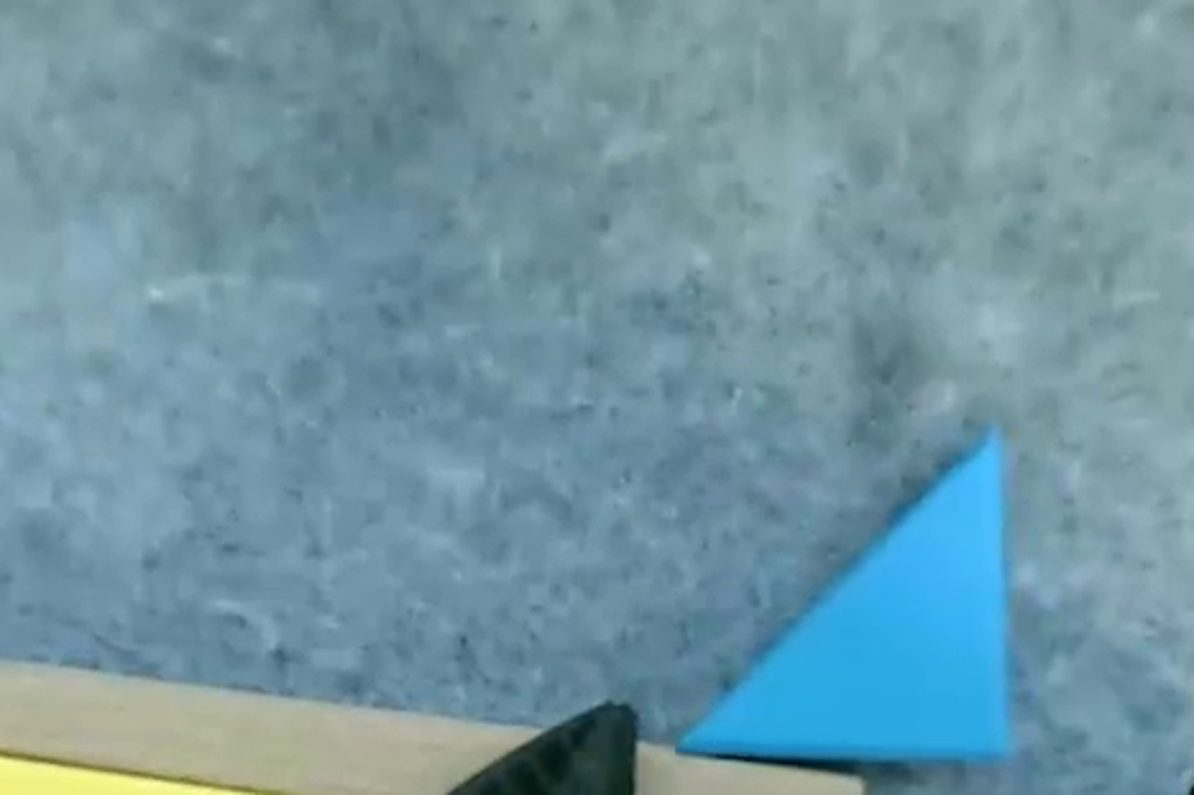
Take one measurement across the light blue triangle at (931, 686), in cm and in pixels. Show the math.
Actual span ≈ 2.3 cm
Edges: (835, 587), (999, 755)
Apparent span = √((999 − 835)² + (755 − 587)²) = 235 px
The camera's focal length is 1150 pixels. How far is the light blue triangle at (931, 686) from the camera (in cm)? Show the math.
Distance = focal length × actual span ÷ apparent span = 1150 × 2.3 ÷ 235 = 11.3 cm
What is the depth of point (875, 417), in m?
0.13
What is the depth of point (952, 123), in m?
0.13
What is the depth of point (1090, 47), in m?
0.13
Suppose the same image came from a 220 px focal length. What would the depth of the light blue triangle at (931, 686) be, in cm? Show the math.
Distance = focal length × actual span ÷ apparent span = 220 × 2.3 ÷ 235 = 2.2 cm
